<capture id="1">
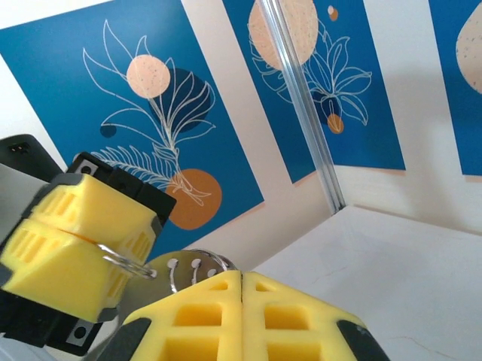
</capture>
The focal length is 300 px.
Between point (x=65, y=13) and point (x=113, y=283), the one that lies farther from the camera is point (x=65, y=13).
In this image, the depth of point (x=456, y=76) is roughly 518 mm.
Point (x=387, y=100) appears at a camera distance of 660 mm.
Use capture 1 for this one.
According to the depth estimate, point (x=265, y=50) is 834 mm from the camera.
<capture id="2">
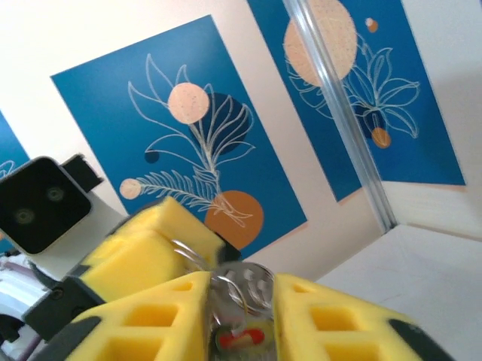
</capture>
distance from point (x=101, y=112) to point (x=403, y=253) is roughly 806 mm
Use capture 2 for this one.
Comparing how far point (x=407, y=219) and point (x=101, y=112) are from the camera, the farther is point (x=407, y=219).
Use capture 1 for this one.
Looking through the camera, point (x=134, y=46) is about 698 mm away.
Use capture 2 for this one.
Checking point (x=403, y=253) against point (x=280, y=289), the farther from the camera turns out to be point (x=403, y=253).
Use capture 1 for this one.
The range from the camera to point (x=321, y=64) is 779 mm.
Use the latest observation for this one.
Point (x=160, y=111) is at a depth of 730 mm.
